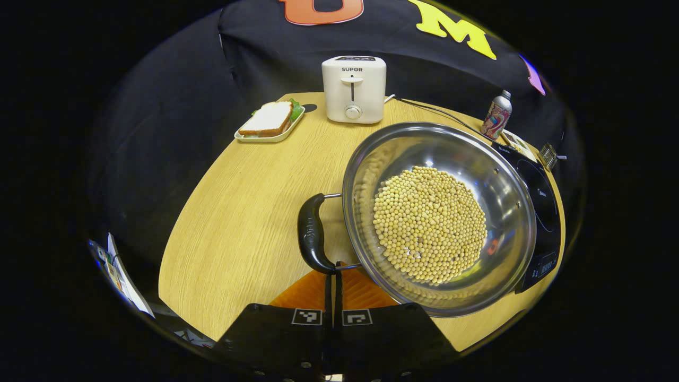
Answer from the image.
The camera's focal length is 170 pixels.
Determine whether the wooden desk at pixel (238, 223) or the sandwich at pixel (268, 119) is closer to the camera.
The wooden desk.
From the viewpoint of this shot, is pixel (383, 312) under 3 centimeters away? Write 1 for yes and 0 for no.
0
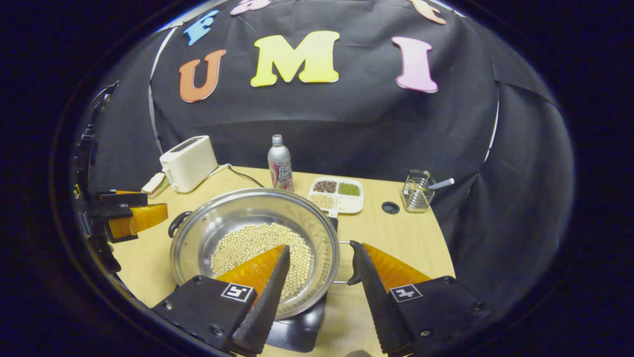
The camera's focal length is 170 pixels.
Determine whether the pot at pixel (237, 215) or pixel (346, 93) is closer to the camera.
The pot at pixel (237, 215).
From the viewpoint of this shot, is pixel (361, 226) under 20 centimeters away? Write 1 for yes and 0 for no.
0
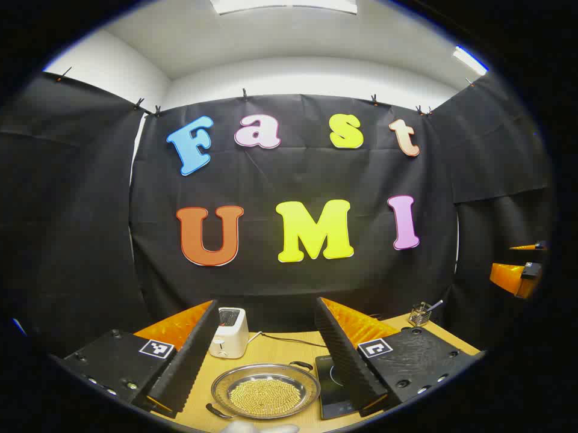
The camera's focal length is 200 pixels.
Determine whether pixel (348, 228) or the desk at pixel (273, 352) is closer to the camera.
The desk at pixel (273, 352).
From the viewpoint of this shot, is pixel (196, 127) under 110 centimeters away? Write 1 for yes and 0 for no.
1
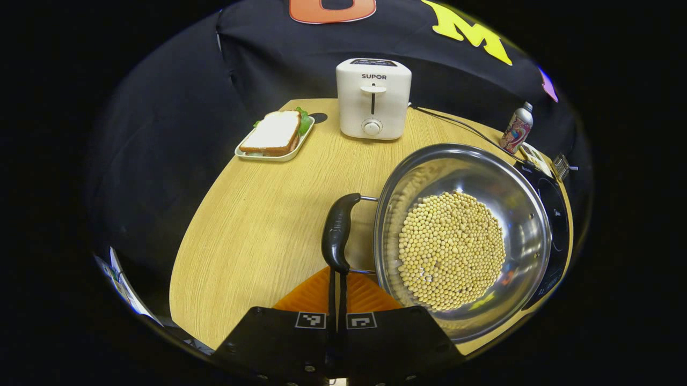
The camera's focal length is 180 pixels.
From the viewpoint of this shot, is pixel (346, 97) under 40 centimeters away? Write 1 for yes and 0 for no.
1
